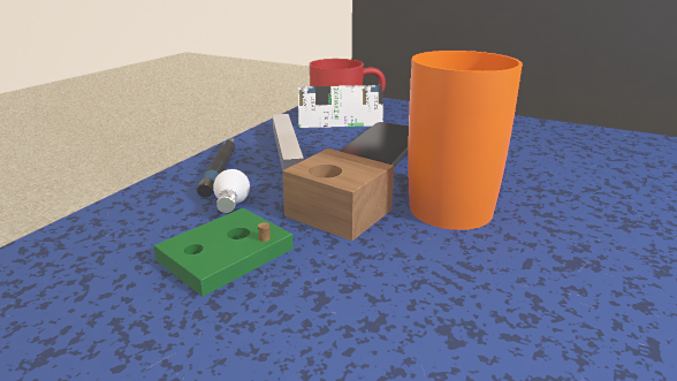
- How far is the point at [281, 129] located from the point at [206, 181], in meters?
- About 0.15 meters.
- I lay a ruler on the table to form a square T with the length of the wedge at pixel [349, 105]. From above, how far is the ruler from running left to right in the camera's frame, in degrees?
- About 85 degrees.
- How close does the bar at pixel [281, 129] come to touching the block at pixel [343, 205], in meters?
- About 0.04 meters.
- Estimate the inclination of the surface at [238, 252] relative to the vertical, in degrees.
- About 89 degrees.
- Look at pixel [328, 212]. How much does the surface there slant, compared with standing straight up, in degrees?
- About 0 degrees.
